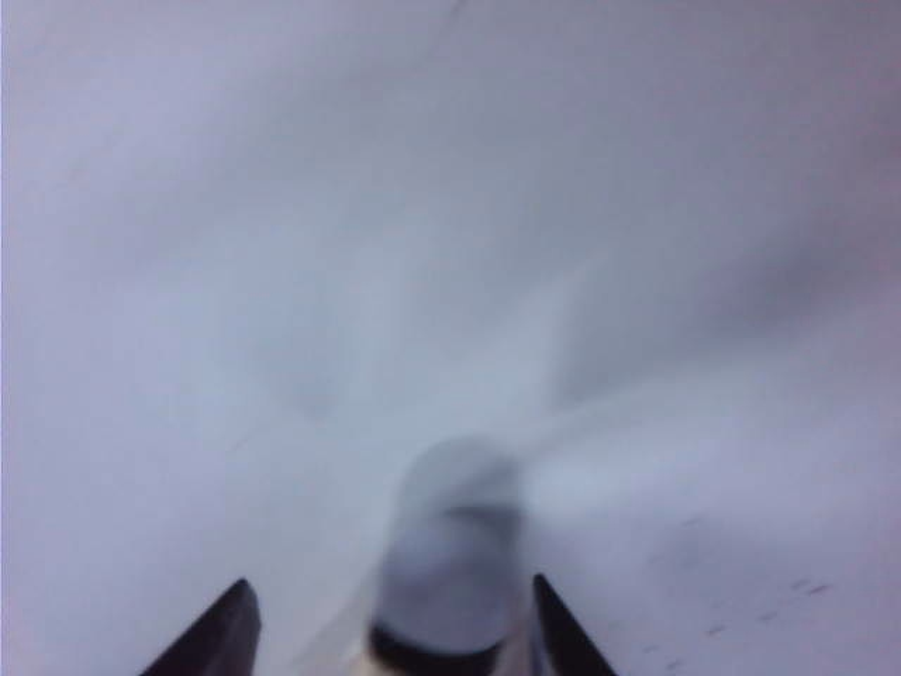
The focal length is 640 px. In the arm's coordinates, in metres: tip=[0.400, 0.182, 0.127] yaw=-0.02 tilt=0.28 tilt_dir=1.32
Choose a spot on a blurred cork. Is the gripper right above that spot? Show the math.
Blurred cork: pixel (448, 565)
Going straight down, the gripper lands at: (407, 458)
Error right in the image ≈ 0.010 m
Error up in the image ≈ -0.027 m
Image right, in the arm's axes = (cos(yaw), sin(yaw)) = (cos(-0.02), sin(-0.02)) = (1.000, -0.020)
Image up, in the arm's axes = (-sin(yaw), cos(yaw)) = (0.020, 1.000)
Move = error right · image right + error up · image up = 0.010 · (1.000, -0.020) + (-0.027) · (0.020, 1.000) = (0.009, -0.027) m
Goal = tip + move = (0.400, 0.182) + (0.009, -0.027) = (0.409, 0.155) m
Length of the move = √(0.009² + (-0.027)²) = 0.028 m
Lined up (within 0.02 m)? 0.028 ≥ 0.02, so no
